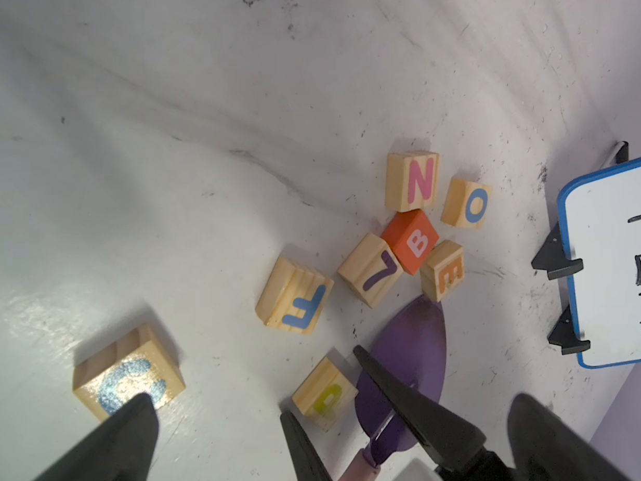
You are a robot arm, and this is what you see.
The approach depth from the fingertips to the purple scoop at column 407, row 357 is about 0.107m.
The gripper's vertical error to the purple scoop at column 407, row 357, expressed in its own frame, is 0.097m down.
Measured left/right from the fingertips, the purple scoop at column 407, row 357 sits 0.047m right.
